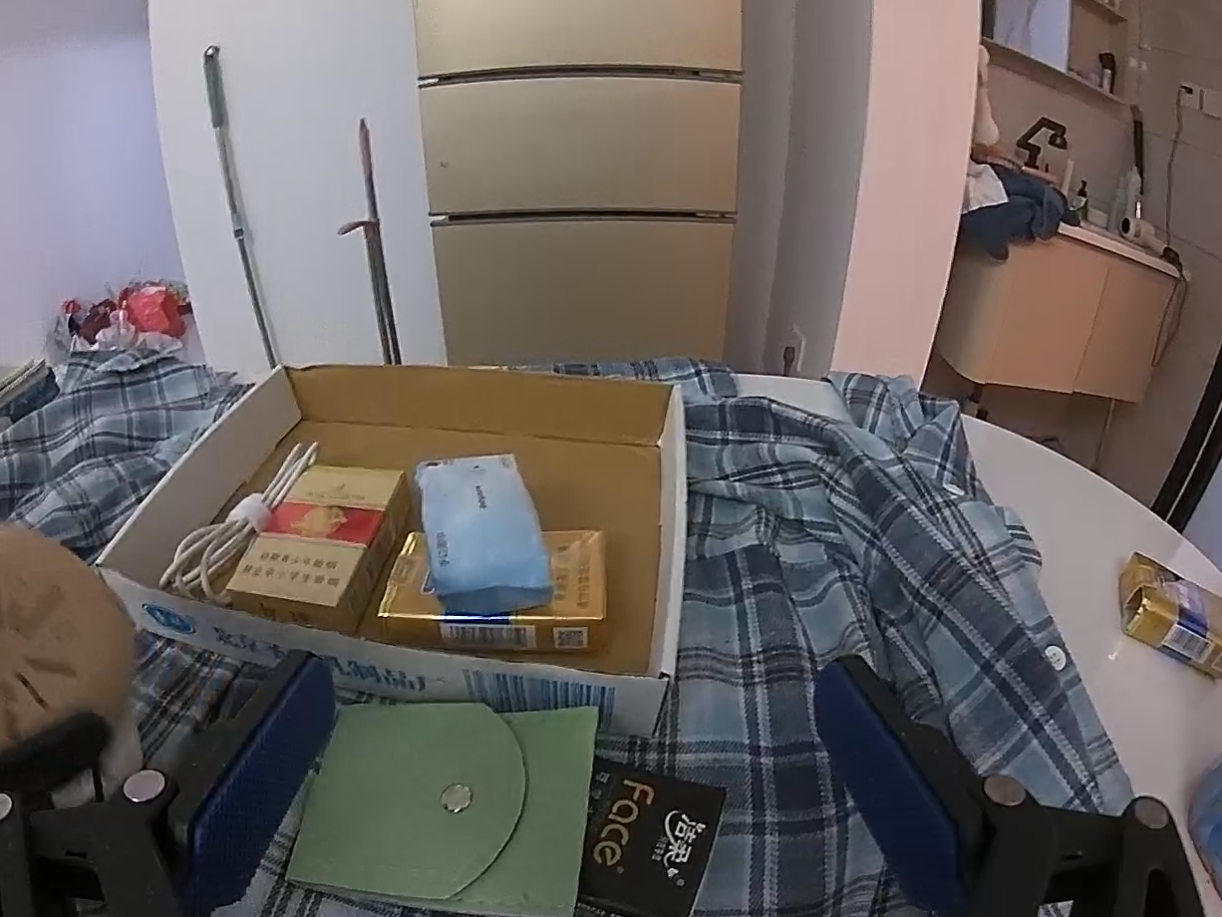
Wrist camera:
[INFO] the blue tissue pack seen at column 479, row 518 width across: 4.0 centimetres
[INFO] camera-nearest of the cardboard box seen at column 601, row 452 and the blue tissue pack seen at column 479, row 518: The blue tissue pack
